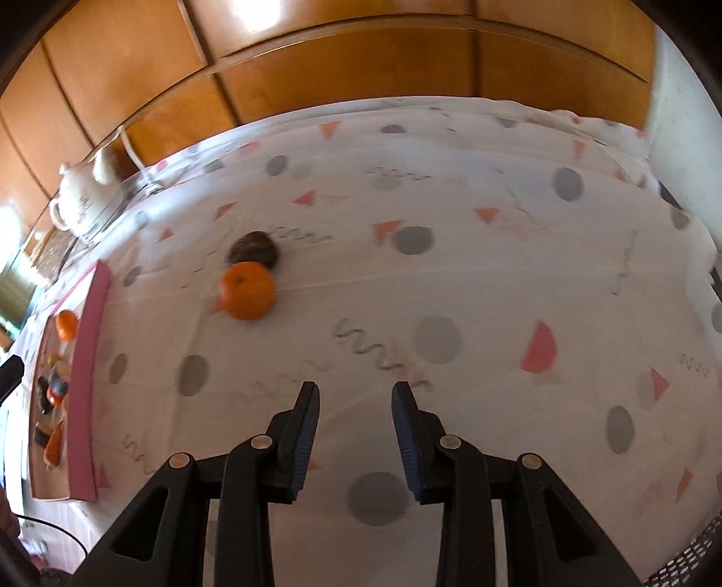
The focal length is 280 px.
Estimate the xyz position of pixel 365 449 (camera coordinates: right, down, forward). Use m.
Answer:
(0.005, 0.067, 0.128)

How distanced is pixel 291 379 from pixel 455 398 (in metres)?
0.093

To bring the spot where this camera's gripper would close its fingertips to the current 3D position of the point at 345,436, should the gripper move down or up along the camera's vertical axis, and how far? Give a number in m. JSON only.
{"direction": "down", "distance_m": 0.026}

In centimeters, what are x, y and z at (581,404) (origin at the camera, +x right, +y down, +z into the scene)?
(13.1, 5.2, 11.4)

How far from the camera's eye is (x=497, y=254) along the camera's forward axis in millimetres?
174

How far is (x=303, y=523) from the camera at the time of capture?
0.110m

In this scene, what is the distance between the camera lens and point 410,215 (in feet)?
0.689

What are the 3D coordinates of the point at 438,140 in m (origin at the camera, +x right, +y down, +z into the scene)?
(0.088, -0.184, 0.241)

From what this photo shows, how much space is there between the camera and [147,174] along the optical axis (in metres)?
0.393

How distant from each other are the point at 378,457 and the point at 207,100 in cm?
53.1

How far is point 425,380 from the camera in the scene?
0.472 ft

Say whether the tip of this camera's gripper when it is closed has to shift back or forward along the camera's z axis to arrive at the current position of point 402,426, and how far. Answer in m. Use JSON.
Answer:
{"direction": "back", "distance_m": 0.037}

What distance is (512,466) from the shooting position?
67mm

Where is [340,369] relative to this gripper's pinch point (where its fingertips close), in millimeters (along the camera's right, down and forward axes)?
(-10, -5, 27)

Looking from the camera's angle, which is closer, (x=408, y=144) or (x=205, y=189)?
(x=408, y=144)

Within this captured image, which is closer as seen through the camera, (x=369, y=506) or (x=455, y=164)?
(x=369, y=506)

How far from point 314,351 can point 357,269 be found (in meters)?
0.064

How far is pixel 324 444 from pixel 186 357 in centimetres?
12.3

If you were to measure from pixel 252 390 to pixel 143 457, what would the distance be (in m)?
0.109

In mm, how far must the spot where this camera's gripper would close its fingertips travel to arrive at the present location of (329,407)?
25

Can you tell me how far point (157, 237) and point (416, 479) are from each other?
362 mm

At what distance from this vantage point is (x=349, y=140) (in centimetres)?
26.6

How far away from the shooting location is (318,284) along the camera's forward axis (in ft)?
0.626

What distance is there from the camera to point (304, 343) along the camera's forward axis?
0.554ft

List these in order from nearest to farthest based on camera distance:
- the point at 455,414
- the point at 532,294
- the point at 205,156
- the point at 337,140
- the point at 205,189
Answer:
the point at 455,414 < the point at 532,294 < the point at 337,140 < the point at 205,189 < the point at 205,156

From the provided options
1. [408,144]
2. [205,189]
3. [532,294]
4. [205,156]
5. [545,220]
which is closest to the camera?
[532,294]

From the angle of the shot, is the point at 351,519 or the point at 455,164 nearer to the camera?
the point at 351,519
